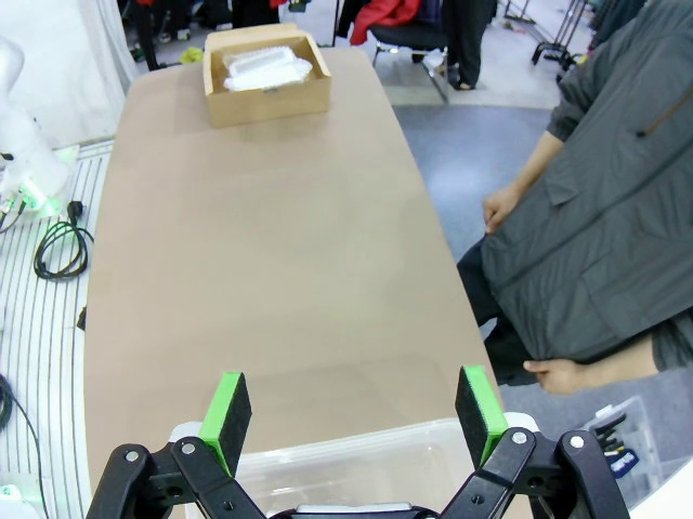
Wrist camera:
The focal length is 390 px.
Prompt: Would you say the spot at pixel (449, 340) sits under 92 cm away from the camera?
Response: Yes

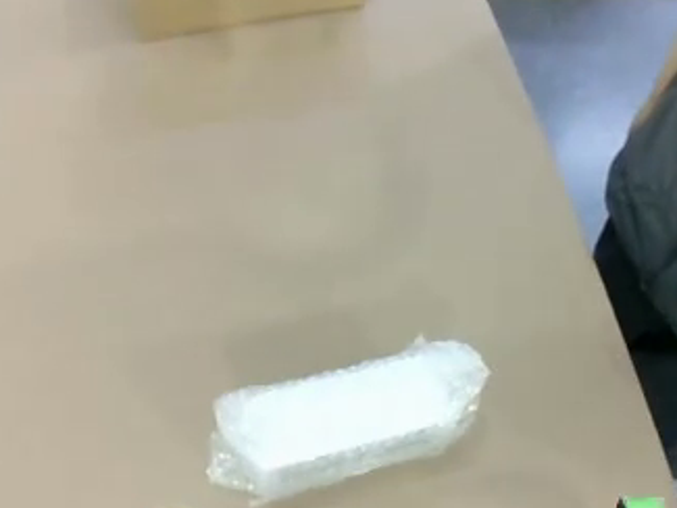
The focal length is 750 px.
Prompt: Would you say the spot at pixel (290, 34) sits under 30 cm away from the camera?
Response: No

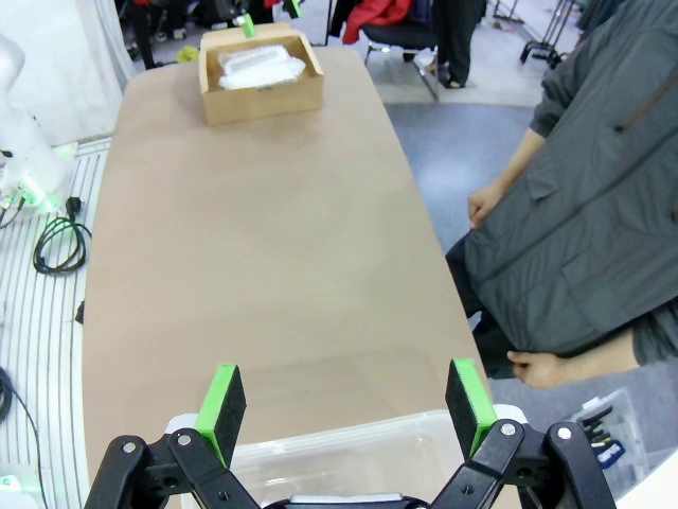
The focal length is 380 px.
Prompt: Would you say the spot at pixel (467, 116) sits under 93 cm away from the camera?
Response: No

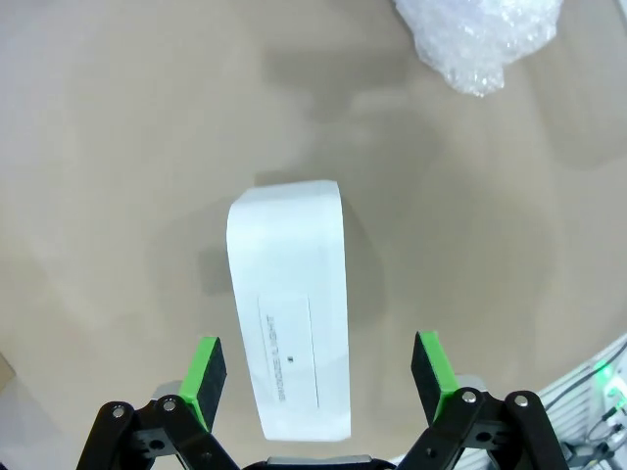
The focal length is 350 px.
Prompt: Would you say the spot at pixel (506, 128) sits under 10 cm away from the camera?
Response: No

